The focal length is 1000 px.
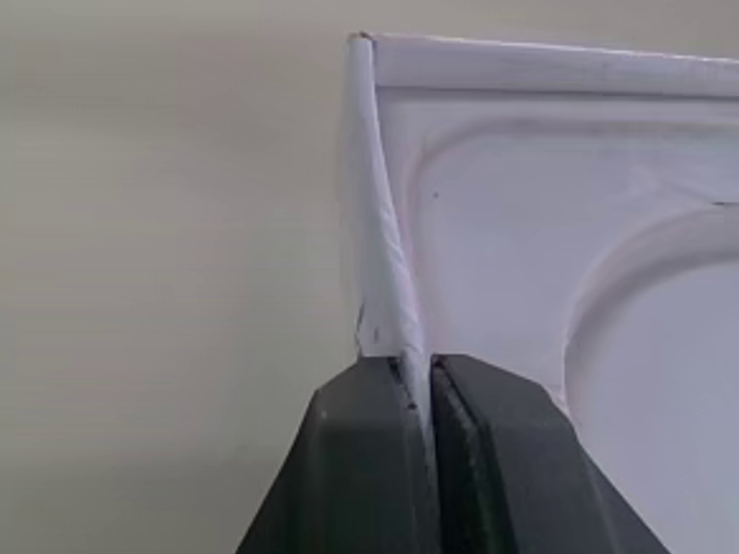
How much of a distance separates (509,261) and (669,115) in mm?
30

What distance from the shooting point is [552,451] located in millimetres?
74

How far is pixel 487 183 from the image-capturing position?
118 millimetres

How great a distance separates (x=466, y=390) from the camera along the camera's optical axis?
0.08 meters

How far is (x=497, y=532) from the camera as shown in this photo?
0.07 m

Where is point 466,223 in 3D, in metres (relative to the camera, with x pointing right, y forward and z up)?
(0.011, 0.116, 0.006)

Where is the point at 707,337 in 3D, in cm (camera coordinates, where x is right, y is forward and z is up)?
(3.9, 11.8, -0.7)

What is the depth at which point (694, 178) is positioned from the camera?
126 millimetres

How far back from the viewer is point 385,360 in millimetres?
90

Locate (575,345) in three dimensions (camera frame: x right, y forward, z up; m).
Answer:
(0.023, 0.114, -0.008)

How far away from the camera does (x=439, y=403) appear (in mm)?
82

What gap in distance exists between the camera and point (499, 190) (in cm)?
11.9

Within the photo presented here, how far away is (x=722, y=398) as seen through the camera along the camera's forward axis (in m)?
0.11

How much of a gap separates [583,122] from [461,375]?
50 mm
